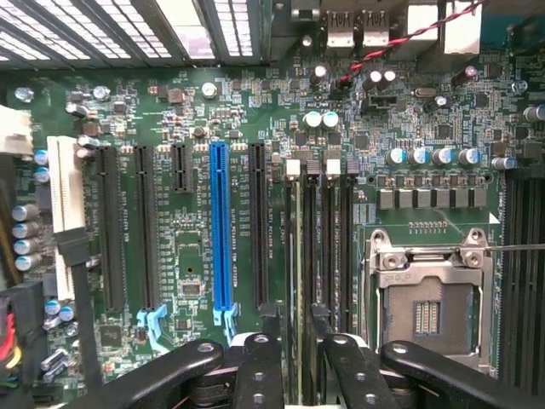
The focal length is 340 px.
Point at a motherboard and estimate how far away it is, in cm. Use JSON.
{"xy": [230, 191], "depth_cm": 18.5}
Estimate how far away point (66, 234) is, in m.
0.164
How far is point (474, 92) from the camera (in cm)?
18.3
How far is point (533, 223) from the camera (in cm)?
18.4
